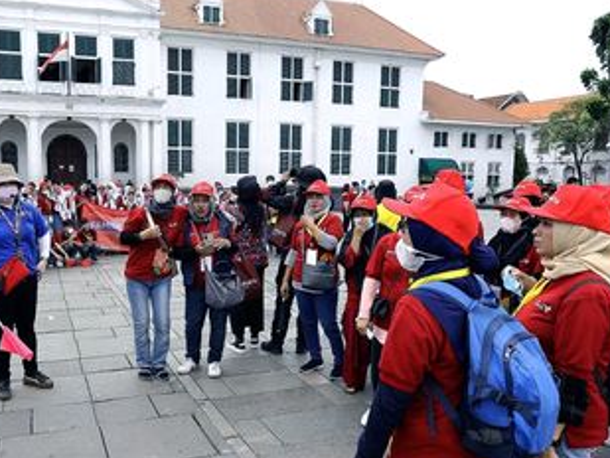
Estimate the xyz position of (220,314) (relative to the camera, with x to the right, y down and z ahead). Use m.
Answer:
(-0.84, 0.83, 5.20)

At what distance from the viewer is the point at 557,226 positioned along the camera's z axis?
2559 mm

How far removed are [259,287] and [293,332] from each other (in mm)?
1441

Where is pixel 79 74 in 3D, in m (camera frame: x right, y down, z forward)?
(-9.92, -6.85, 22.66)

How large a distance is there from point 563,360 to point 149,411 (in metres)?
3.19

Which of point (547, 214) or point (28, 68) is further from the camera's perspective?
point (28, 68)

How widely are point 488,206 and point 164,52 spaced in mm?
20165

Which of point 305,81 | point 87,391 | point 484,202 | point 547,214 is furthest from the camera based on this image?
point 484,202

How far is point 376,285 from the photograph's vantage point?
14.1 ft

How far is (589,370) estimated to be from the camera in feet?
7.97

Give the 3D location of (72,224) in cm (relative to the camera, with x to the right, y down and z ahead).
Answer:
(-564, -12, 1241)

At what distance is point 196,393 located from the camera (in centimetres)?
479

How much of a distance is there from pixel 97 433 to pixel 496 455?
3.07 meters

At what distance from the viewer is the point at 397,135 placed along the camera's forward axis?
31.7 m

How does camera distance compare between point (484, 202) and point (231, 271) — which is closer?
point (231, 271)

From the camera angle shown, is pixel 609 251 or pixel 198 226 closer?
pixel 609 251

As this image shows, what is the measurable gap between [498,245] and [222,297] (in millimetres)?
2575

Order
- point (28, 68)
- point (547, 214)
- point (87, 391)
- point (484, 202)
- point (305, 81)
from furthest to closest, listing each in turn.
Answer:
point (484, 202), point (305, 81), point (28, 68), point (87, 391), point (547, 214)

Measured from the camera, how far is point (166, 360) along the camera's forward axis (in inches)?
219

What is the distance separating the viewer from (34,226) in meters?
4.59

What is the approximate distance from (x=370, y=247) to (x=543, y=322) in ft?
8.05

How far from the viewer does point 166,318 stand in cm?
503

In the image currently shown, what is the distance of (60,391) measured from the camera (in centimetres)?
463
